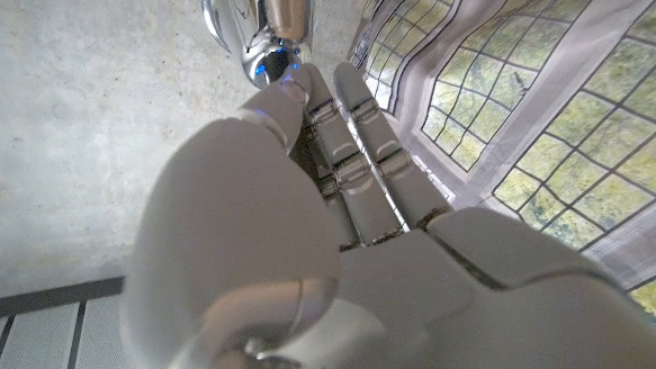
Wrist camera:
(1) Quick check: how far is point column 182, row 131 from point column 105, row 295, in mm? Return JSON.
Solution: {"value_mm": 781}
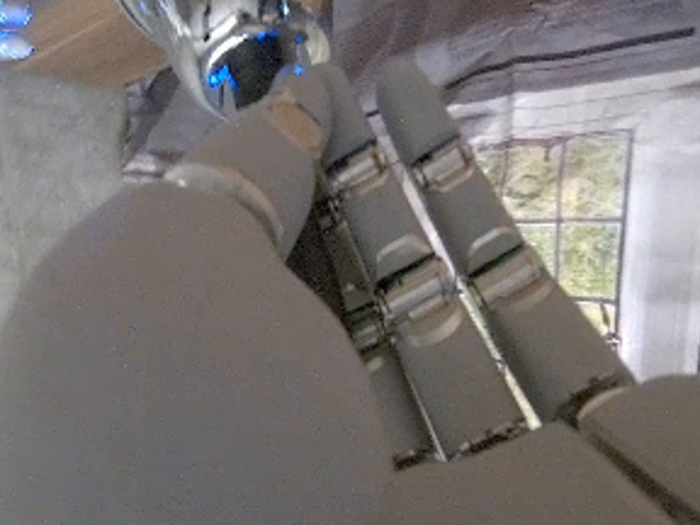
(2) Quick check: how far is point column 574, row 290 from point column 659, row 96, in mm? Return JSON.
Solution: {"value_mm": 162}
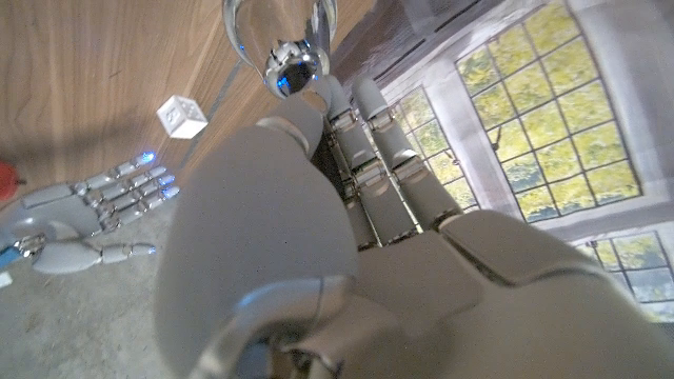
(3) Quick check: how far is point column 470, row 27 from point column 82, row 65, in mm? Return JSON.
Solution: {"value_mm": 605}
